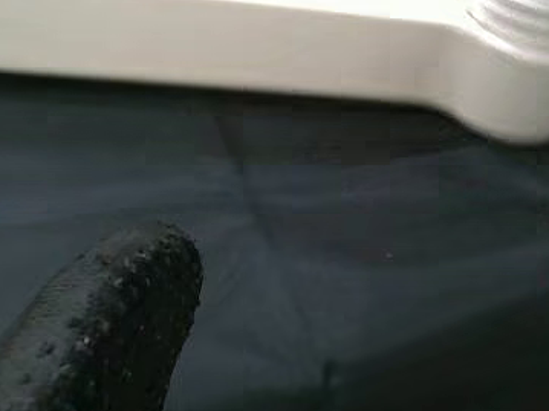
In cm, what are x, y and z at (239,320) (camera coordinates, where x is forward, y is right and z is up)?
(15.5, -0.8, -2.8)

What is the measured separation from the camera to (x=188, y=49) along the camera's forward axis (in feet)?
0.71

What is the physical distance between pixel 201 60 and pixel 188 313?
0.453 feet

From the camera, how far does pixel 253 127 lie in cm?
20.8

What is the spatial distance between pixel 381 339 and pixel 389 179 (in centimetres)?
5.9

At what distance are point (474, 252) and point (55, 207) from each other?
11.7cm

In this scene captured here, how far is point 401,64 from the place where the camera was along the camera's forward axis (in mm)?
219

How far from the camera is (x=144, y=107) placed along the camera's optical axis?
0.21m

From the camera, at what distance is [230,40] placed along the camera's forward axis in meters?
0.21

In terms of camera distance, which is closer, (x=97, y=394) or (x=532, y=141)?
(x=97, y=394)

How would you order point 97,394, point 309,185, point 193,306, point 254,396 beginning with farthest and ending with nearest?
point 309,185
point 254,396
point 193,306
point 97,394

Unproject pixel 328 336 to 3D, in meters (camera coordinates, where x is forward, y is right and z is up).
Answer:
(0.154, 0.013, -0.032)

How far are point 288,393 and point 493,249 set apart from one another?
7.3 cm

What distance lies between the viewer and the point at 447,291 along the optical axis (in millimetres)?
164

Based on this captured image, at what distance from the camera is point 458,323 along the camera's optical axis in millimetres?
158

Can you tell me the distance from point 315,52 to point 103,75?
7.3cm

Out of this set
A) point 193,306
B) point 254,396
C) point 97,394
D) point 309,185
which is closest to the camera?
point 97,394

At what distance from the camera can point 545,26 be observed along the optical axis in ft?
0.66

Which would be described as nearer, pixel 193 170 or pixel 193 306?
pixel 193 306

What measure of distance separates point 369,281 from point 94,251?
9.4cm

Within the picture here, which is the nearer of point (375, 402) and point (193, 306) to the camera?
point (193, 306)

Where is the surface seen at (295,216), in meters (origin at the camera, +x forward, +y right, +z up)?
(0.181, 0.007, -0.003)

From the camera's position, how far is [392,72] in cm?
22.0
